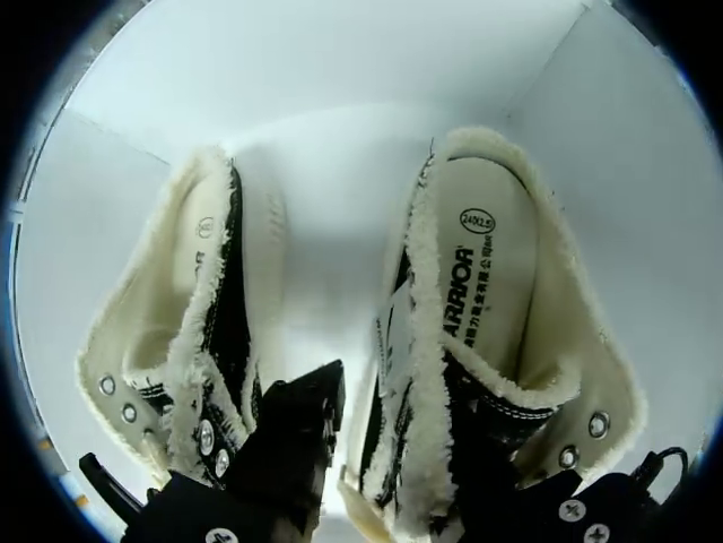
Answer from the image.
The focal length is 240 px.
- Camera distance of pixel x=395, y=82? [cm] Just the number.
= 11.1
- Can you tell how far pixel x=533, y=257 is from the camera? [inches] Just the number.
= 3.7
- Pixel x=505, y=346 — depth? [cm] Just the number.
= 9.7
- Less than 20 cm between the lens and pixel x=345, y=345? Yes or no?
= Yes
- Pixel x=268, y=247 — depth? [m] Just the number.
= 0.132
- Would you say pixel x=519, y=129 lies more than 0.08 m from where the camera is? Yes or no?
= Yes
